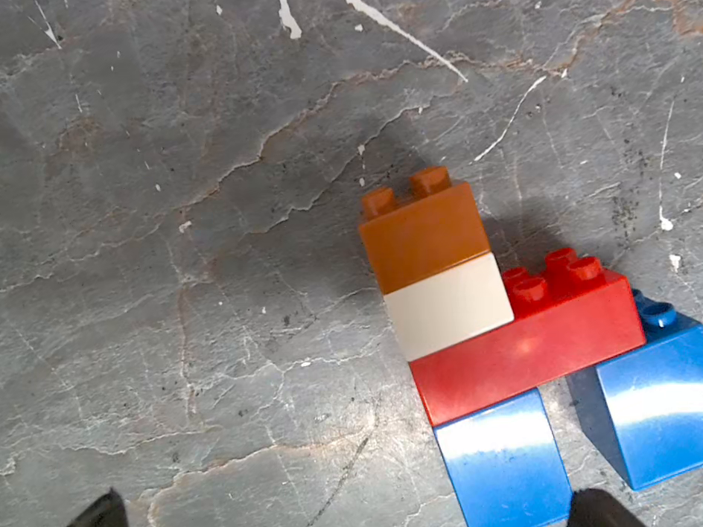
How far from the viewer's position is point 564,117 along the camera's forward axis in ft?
0.514

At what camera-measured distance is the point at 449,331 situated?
0.136 m

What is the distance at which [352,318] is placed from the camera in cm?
16.8

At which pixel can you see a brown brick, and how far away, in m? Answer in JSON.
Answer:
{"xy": [419, 225], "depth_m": 0.132}

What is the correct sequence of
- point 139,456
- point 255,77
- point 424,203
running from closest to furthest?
point 424,203 → point 255,77 → point 139,456

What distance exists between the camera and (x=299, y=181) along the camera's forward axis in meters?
0.161

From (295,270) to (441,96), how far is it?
70 millimetres

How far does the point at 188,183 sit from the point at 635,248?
0.146 metres

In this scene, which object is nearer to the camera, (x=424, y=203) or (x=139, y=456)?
(x=424, y=203)

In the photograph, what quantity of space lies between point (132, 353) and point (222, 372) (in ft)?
0.101

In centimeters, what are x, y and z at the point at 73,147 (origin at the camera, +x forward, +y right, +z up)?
(16.0, -8.9, 3.5)

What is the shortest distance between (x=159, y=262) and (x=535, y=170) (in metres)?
0.125

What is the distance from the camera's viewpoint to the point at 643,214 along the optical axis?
16.1 cm

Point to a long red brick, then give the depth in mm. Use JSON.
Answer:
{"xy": [531, 352], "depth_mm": 137}

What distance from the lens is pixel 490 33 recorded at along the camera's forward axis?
0.153 metres

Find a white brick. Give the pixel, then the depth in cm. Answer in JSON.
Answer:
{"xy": [450, 304], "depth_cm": 13.5}

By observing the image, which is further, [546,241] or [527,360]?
[546,241]

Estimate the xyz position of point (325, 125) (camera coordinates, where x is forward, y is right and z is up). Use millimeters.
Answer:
(158, -8, 41)

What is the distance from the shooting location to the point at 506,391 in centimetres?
13.8

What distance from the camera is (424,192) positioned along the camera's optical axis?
0.444ft
